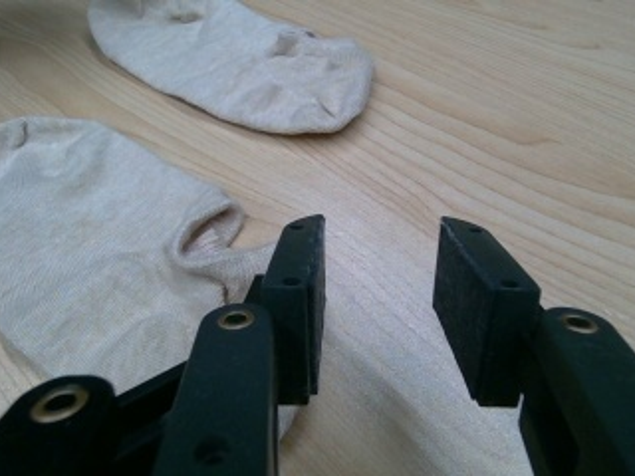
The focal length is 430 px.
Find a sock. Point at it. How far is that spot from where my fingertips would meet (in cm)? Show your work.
Where the fingertips would meet: at (380, 262), depth ~ 11.2 cm
Sock: at (88, 235), depth ~ 15.6 cm
Forward = object depth - fingertip depth = 15.6 - 11.2 = 4.4 cm
Right of the fingertips ~ -10.3 cm
Down from the fingertips ~ -0.7 cm
Total distance = sqrt(forward**2 + right**2 + down**2) = sqrt(4.4**2 + (-10.3)**2 + (-0.7)**2) = 11.2 cm
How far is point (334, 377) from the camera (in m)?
0.129
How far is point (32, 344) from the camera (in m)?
0.131
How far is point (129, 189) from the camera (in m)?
0.170
